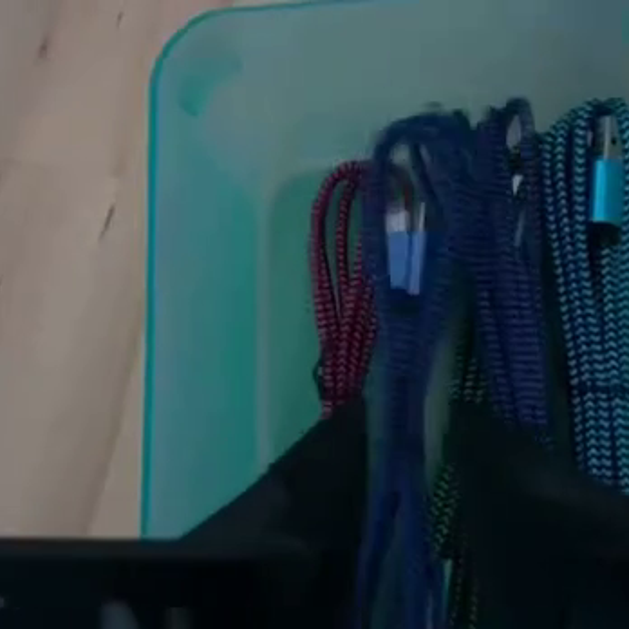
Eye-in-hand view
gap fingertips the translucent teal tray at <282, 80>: 13 centimetres.
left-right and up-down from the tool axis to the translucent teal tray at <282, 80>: Left by 4 centimetres / up by 7 centimetres.
